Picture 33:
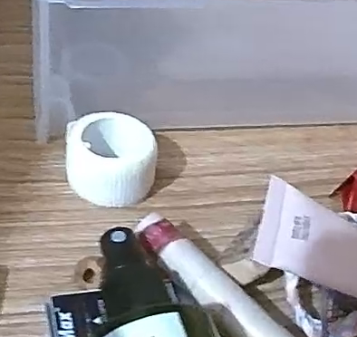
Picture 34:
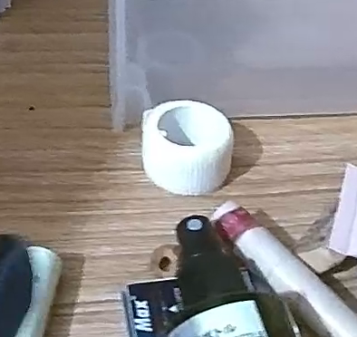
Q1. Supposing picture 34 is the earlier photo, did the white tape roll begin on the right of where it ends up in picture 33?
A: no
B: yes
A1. B: yes

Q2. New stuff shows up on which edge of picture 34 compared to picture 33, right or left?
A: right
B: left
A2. B: left

